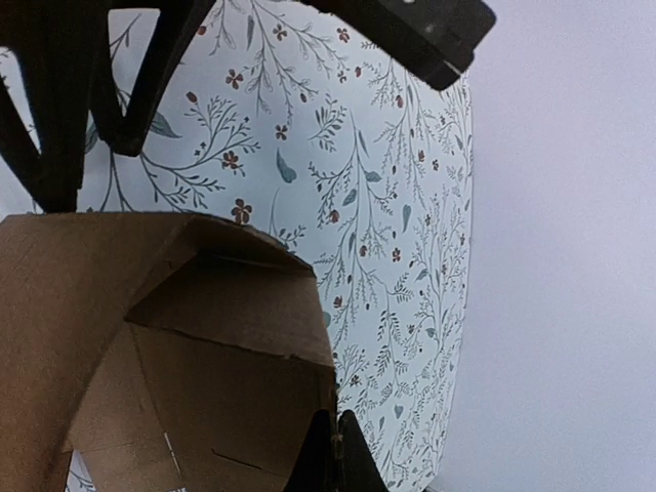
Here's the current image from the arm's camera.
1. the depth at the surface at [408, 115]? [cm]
37.8 centimetres
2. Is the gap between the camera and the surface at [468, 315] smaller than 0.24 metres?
nope
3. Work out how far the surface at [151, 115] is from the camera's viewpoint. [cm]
11.3 centimetres
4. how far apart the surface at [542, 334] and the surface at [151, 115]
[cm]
57.0 centimetres
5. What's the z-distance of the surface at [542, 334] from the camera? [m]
0.469 metres
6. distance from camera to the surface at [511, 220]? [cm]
49.9 centimetres
